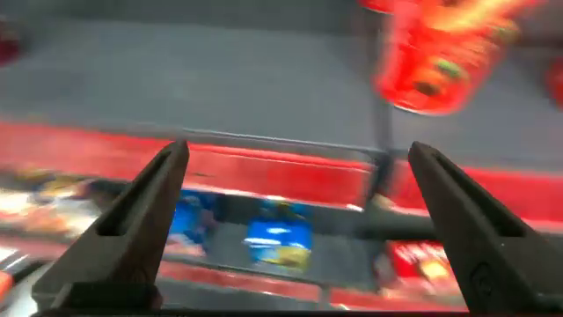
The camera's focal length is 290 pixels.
the spot at (355, 180) z-depth = 19.9 cm.
range to the spot at (349, 180) = 20.0 cm.
closest between the spot at (280, 70) and the spot at (278, 276) = The spot at (280, 70).
closer: the spot at (208, 106) or the spot at (181, 160) = The spot at (181, 160).
the spot at (304, 213) z distance from camera = 57.3 cm.
est. distance the spot at (278, 276) to the spot at (349, 180) = 37.2 cm.
the spot at (280, 70) distance from the spot at (304, 213) = 37.8 cm.
